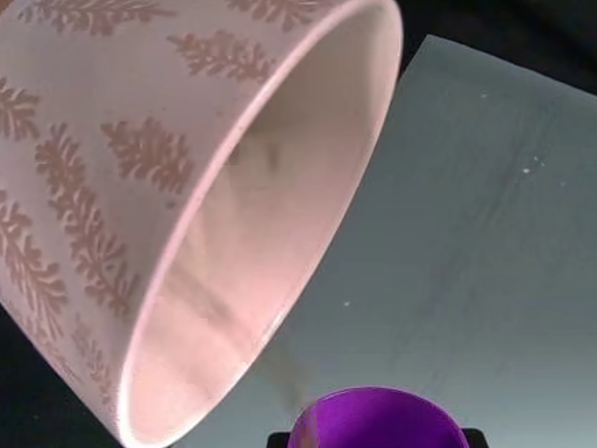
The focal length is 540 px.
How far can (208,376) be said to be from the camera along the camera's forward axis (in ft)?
0.592

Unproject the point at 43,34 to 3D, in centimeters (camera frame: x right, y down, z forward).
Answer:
(-5.2, -3.8, 11.5)

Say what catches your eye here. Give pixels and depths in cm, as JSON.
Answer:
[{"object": "leaf-patterned bowl", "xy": [108, 185], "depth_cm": 9.7}]

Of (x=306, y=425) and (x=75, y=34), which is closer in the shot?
(x=75, y=34)

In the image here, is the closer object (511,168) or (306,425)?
(306,425)

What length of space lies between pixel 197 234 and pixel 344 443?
0.317 feet

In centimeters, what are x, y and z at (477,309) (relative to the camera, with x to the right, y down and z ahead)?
(25.9, 12.3, 75.5)

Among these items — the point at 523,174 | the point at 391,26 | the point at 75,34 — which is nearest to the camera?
the point at 75,34

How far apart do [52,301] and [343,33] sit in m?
0.104

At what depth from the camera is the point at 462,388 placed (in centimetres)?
72.3

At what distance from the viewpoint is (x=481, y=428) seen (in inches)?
27.75

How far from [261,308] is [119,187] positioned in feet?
0.385

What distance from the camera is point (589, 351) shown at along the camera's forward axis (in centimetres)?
72.4

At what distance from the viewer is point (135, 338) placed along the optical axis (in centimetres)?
9.5

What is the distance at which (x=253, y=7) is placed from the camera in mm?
106

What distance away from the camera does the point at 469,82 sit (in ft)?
2.860

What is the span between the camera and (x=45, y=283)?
0.350 ft

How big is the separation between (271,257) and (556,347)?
2.167 feet
